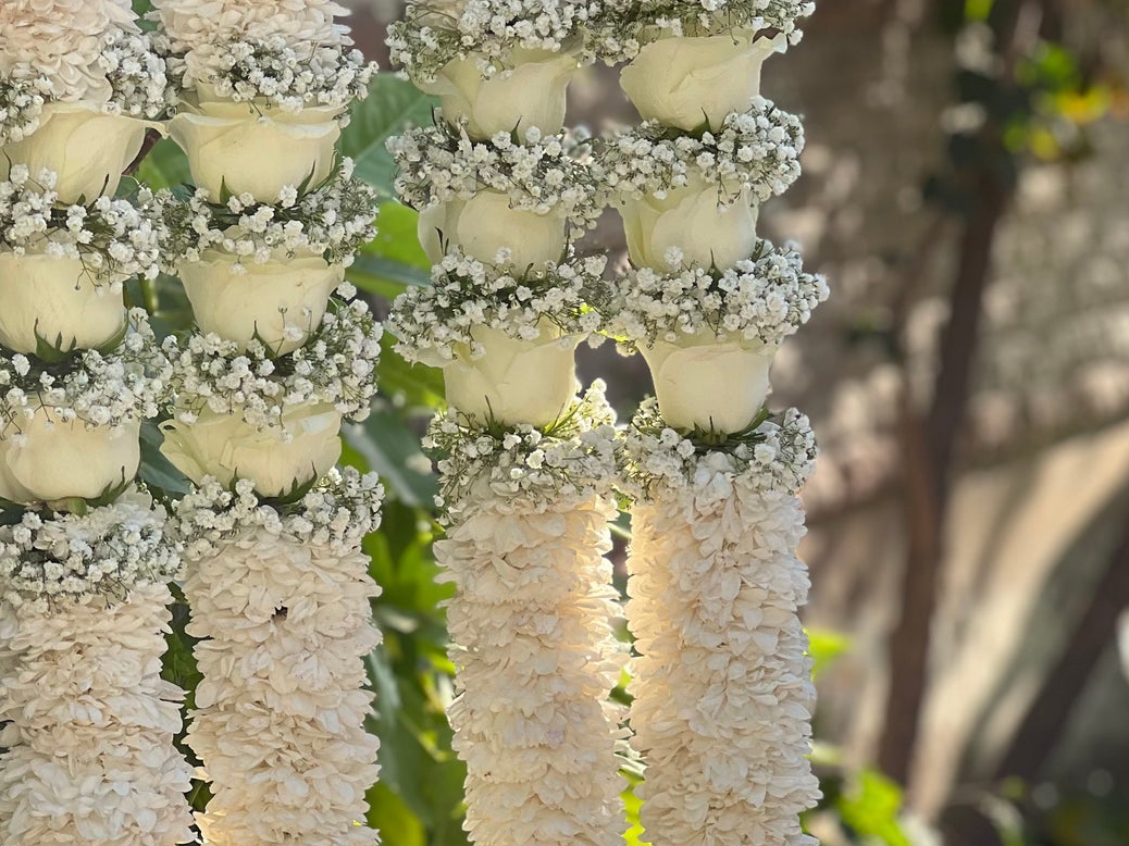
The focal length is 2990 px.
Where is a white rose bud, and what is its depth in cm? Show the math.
Location: (257, 448)
Edge pixels: (164, 450), (340, 446)
Span in the image = sqrt((340 - 164)**2 + (450 - 446)**2) = 176 px
Actual span ~ 7.5 cm
Distance = focal length * actual span / span in the image = 2990 * 7.5 / 176 = 127.4 cm
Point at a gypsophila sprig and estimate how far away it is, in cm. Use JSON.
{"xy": [47, 233], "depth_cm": 122.1}
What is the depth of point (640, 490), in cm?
132.2
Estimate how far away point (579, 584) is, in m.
1.311
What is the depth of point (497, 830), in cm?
130.6
